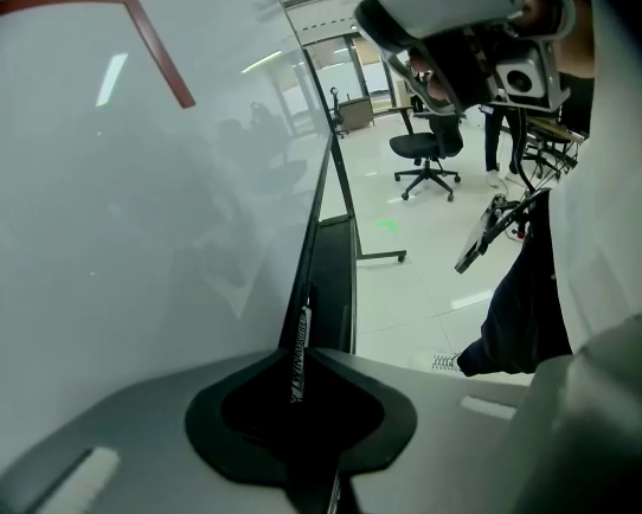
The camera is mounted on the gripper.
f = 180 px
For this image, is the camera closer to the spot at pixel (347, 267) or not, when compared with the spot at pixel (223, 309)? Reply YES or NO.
NO
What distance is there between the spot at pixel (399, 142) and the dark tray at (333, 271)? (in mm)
1887mm
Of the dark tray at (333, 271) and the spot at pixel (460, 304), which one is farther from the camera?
the spot at pixel (460, 304)
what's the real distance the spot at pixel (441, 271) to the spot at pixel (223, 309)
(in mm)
1228mm
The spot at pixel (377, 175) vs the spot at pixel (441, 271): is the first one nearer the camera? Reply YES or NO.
NO
